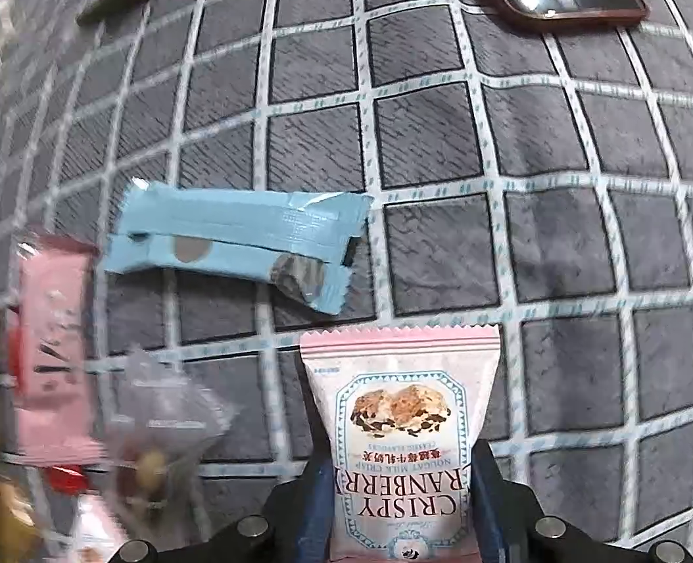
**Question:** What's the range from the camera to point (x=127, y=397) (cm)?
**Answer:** 14.4 centimetres.

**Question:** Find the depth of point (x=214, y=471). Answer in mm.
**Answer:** 134 millimetres.

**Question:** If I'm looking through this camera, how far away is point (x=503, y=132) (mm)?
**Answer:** 129 millimetres.

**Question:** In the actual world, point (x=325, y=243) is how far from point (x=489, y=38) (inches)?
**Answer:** 4.2 inches.

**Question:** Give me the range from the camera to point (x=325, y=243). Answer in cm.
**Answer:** 12.5 centimetres.

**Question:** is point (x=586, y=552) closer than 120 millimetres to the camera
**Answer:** Yes.

